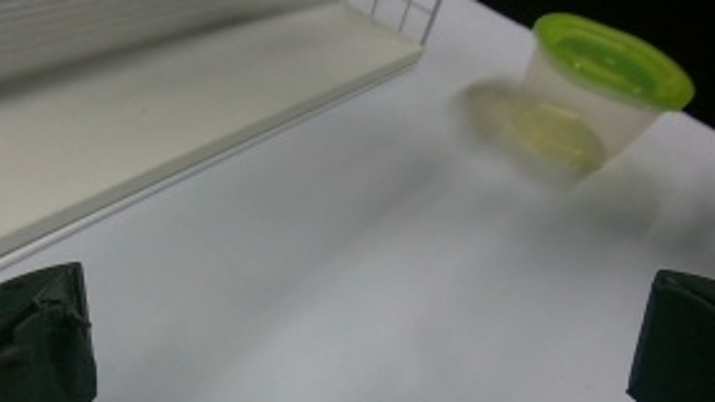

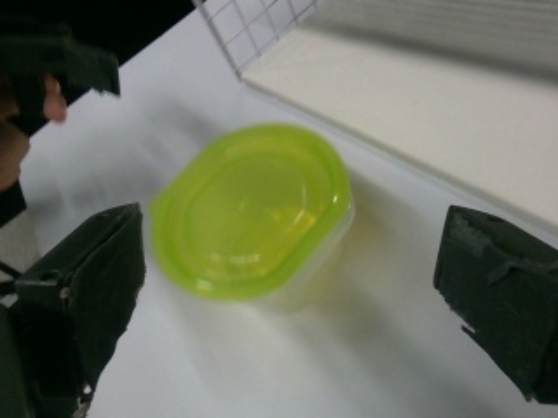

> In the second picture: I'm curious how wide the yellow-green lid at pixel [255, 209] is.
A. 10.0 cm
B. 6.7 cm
A
